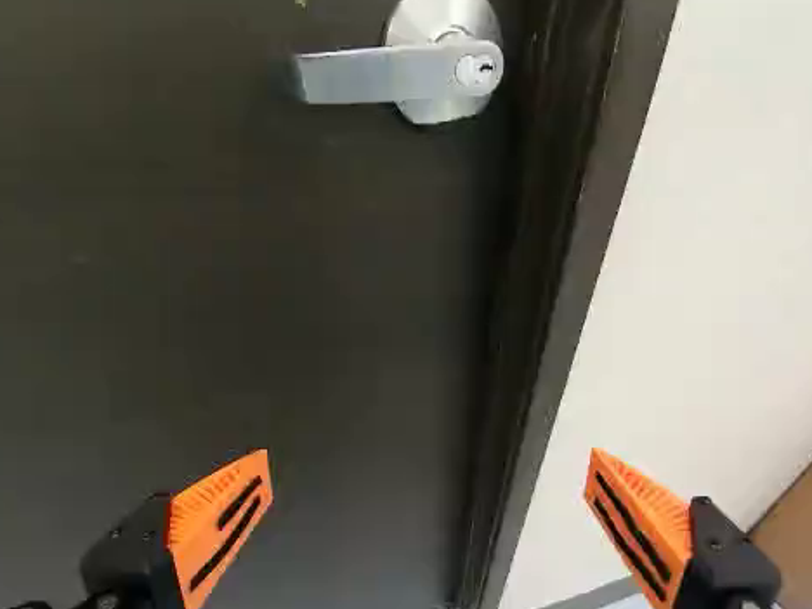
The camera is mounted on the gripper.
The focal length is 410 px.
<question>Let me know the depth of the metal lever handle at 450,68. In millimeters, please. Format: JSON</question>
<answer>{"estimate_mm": 235}</answer>
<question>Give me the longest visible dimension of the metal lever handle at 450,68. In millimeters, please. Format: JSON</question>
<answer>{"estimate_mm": 119}</answer>
